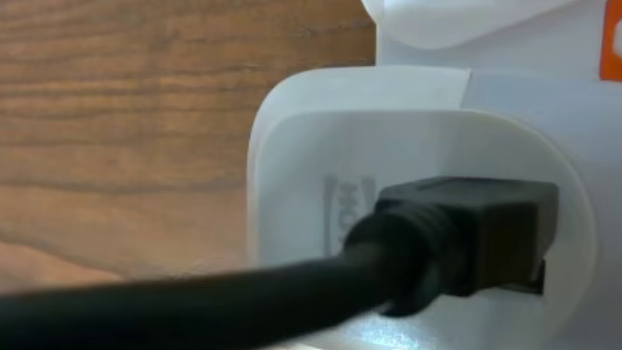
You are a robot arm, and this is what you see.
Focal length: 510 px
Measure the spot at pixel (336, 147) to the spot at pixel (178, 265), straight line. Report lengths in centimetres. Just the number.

11.4

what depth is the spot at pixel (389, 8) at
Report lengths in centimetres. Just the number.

10.6

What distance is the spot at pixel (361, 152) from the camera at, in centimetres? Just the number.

8.1

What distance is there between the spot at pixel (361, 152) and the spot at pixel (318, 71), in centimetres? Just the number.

1.8

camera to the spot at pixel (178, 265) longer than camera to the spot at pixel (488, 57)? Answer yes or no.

yes

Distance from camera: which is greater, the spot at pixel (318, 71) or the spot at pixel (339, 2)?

spot at pixel (339, 2)

